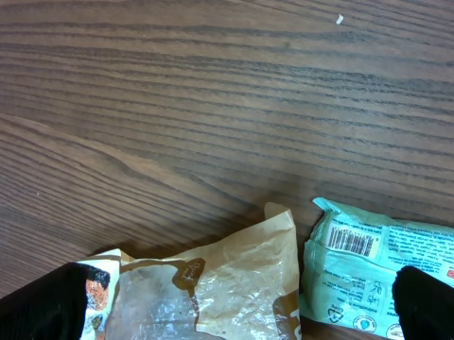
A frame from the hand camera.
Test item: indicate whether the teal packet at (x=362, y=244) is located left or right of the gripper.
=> right
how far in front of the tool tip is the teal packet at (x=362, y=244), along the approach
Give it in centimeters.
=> roughly 7.4 cm
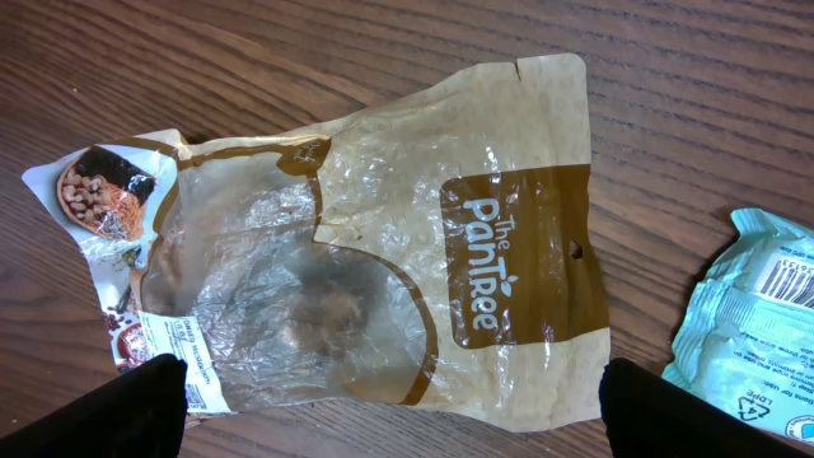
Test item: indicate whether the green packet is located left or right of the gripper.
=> right
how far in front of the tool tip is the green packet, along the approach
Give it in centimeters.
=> roughly 4.3 cm
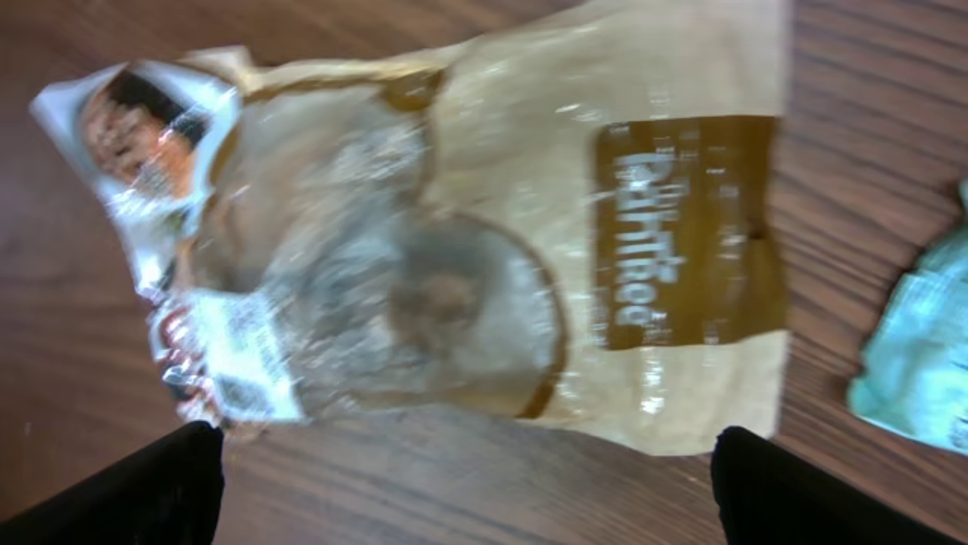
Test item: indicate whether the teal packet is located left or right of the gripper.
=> right
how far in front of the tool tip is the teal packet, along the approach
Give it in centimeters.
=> roughly 4.8 cm
